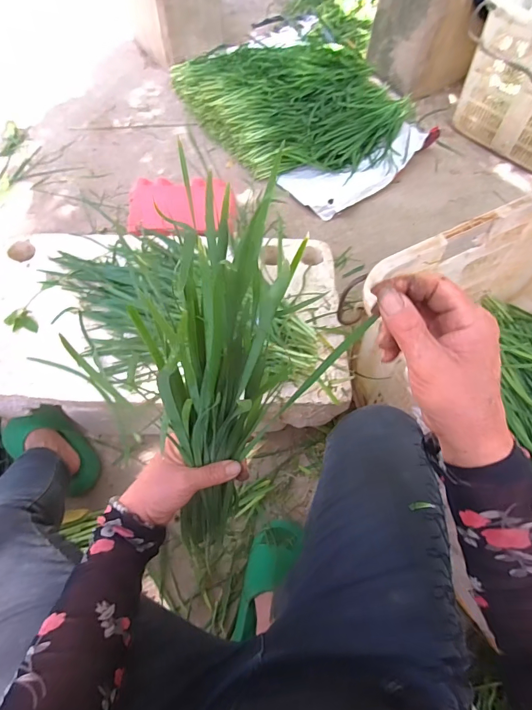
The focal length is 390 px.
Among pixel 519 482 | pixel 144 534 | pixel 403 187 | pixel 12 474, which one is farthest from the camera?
pixel 403 187

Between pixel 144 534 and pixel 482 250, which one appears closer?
pixel 144 534

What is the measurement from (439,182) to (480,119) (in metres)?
0.246

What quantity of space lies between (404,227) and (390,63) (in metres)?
0.659

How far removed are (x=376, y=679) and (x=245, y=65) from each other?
1.463m

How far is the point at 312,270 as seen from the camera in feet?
2.537

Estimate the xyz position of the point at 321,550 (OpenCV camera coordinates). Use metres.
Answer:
(0.067, 0.236, 0.469)

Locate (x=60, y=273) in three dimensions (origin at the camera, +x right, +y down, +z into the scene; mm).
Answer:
(-389, -155, 735)

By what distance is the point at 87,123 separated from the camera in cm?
132.3

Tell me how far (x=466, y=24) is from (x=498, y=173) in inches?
17.41

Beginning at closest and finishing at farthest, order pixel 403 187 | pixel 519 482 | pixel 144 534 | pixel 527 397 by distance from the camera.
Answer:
pixel 519 482, pixel 144 534, pixel 527 397, pixel 403 187

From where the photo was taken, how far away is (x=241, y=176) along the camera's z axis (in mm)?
1197

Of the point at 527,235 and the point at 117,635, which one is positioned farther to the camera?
the point at 527,235

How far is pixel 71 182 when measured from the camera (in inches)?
47.59

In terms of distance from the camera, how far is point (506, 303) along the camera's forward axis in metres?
0.879

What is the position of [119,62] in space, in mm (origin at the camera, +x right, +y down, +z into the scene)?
(-563, -1125, 1492)

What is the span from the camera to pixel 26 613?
37.5cm

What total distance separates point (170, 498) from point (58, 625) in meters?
0.126

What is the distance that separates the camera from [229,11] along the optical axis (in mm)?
1564

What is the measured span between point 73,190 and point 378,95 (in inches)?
40.44

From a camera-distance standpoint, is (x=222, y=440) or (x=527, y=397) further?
(x=527, y=397)

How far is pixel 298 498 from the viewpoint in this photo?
784mm

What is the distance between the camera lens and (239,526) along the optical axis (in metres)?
0.761
